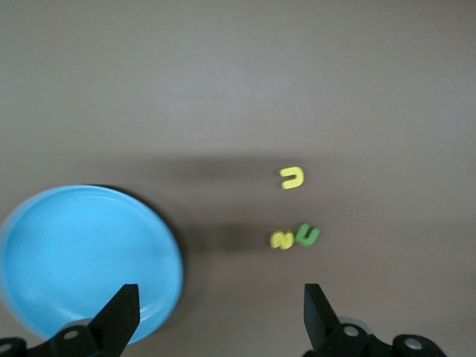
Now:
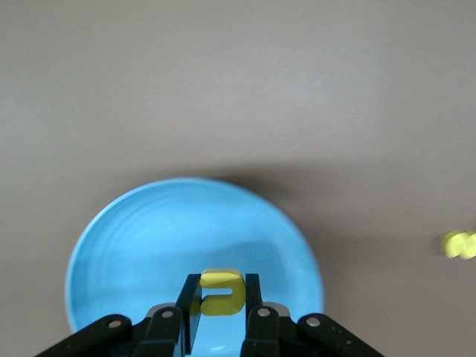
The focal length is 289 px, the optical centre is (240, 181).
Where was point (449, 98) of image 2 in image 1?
[273, 143]
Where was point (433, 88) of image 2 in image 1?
[263, 136]
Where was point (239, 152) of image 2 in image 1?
[132, 171]
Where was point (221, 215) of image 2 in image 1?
[118, 213]
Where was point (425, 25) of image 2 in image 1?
[258, 95]
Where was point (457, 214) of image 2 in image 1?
[280, 219]
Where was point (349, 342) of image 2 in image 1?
on the gripper
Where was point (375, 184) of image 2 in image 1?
[225, 197]
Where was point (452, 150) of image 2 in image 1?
[276, 177]
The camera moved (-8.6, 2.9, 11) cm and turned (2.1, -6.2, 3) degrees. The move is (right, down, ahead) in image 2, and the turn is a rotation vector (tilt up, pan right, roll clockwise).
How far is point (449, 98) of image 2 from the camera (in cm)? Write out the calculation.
Match in image 1: (273, 143)
Lens distortion: small
Corrected for the turn = (273, 143) rotated by (-2.1, 6.2, -3) degrees = (303, 151)
Parallax in x = 303 - 449 = -146 px
Pixels from centre = 303 - 240 = 63 px
Depth = (focal length * move right - pixels from centre * move ahead) / parallax = (289 * (-8.6) - 63 * 11) / (-146) = (-2485.4 - 693) / (-146) = -3178.4 / (-146) = 21.8 cm
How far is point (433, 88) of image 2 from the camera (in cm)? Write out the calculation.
Match in image 1: (263, 136)
Lens distortion: small
Corrected for the turn = (263, 136) rotated by (-2.1, 6.2, -3) degrees = (293, 144)
Parallax in x = 293 - 433 = -140 px
Pixels from centre = 293 - 240 = 53 px
Depth = (focal length * move right - pixels from centre * move ahead) / parallax = (289 * (-8.6) - 53 * 11) / (-140) = (-2485.4 - 583) / (-140) = -3068.4 / (-140) = 21.9 cm
